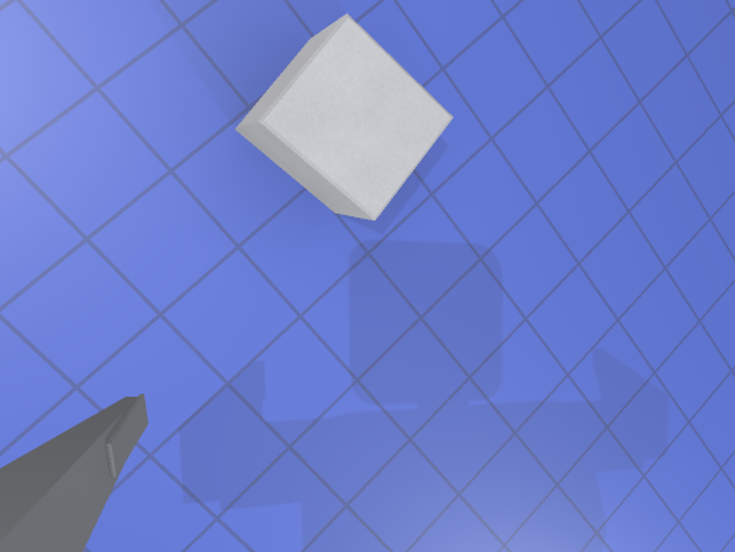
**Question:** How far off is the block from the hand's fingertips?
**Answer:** approximately 9.6 centimeters

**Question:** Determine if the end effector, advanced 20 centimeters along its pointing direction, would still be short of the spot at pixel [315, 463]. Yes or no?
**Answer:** no

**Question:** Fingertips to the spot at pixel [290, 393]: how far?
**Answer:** approximately 12.6 centimeters

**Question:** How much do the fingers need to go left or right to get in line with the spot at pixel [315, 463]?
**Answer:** 3.7 centimeters left

